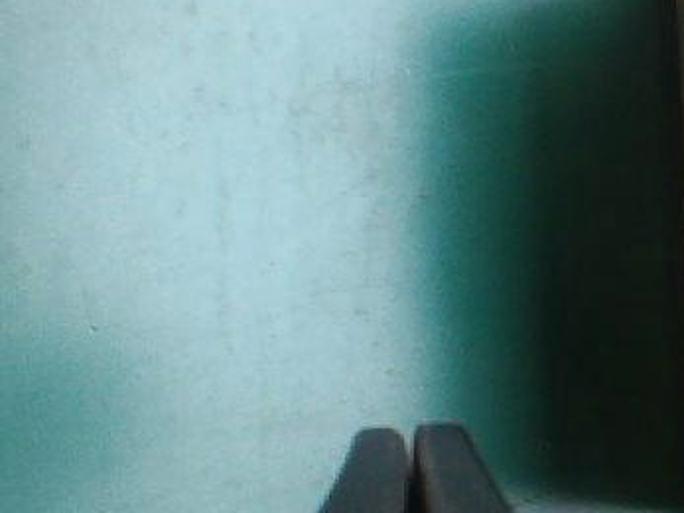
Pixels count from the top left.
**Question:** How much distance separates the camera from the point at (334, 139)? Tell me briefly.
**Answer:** It's about 269 millimeters away.

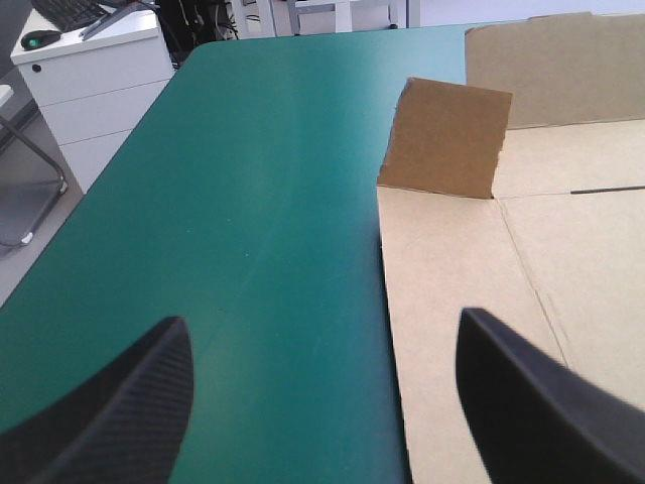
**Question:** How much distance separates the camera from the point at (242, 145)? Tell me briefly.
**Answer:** It's about 510 millimeters away.

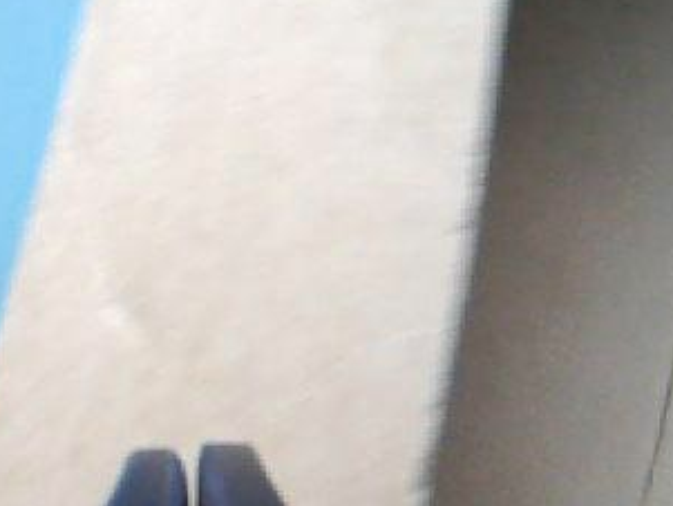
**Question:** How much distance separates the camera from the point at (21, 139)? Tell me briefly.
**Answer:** It's about 481 millimeters away.

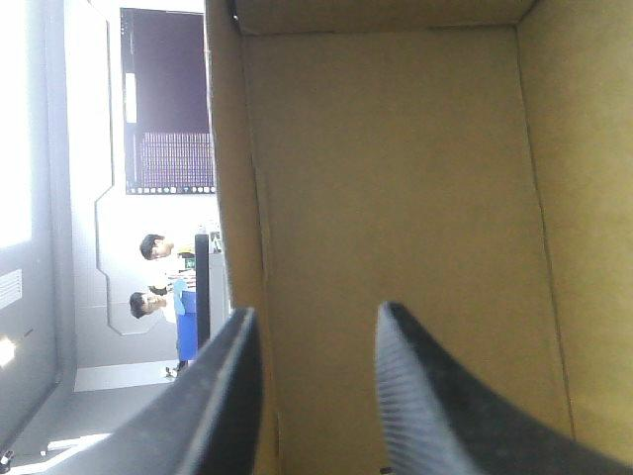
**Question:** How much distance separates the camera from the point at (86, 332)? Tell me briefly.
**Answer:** It's about 4564 millimeters away.

